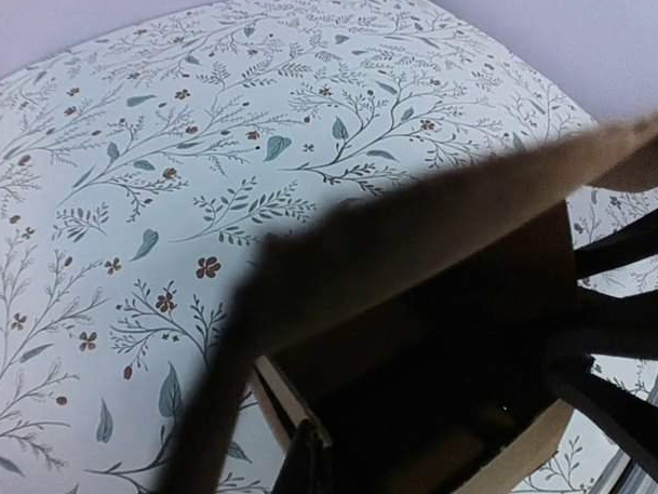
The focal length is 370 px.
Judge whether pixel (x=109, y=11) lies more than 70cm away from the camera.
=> nope
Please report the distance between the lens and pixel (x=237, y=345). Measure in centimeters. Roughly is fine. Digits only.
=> 21
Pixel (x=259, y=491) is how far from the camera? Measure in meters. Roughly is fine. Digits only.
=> 0.16
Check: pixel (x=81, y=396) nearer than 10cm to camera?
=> nope
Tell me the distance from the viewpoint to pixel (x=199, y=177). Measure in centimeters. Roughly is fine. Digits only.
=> 27
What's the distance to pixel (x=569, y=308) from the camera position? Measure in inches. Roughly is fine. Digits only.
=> 5
